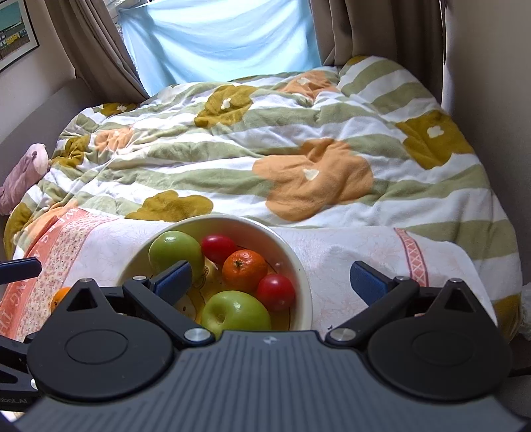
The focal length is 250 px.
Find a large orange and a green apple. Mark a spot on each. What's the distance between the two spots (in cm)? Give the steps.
Large orange: pixel (246, 267), depth ≈ 20.0 cm
Green apple: pixel (229, 309), depth ≈ 15.7 cm
Offset in the image plane ≈ 2.1 cm
Depth offset = 20.0 - 15.7 = 4.3 cm
Straight-line distance = √(offset in the image plane² + depth offset²) = √(2.1² + 4.3²) = 4.8 cm
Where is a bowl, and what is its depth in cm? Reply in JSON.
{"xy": [249, 234], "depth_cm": 22.9}
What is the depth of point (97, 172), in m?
0.871
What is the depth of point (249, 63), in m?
1.228
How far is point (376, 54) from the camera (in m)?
0.819
